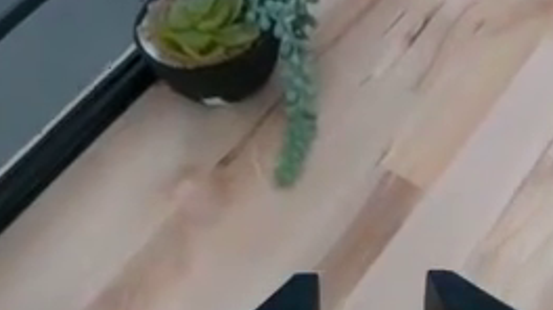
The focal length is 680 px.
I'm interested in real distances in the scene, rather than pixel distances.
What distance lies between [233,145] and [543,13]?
0.24m

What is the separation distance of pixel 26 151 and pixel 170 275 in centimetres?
14.7

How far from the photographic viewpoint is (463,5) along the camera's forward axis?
0.50m

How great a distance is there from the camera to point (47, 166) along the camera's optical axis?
0.48 meters

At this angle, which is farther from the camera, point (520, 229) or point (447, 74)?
point (447, 74)

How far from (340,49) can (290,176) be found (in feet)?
0.38

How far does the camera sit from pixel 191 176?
1.521 feet

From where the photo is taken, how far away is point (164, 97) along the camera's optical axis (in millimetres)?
511

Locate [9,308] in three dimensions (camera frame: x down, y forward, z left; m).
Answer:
(0.098, 0.434, 0.168)

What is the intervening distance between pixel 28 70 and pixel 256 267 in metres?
1.64

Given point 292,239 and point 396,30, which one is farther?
point 396,30

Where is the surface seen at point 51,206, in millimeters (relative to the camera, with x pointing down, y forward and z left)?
(36, 476, 154)

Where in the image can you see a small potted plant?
[208, 21]

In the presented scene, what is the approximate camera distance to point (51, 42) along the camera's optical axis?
1.93 meters

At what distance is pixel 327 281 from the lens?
396 mm

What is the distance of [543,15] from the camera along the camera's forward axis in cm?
47.7

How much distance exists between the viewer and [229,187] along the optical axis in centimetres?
45.1

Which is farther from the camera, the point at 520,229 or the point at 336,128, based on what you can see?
the point at 336,128
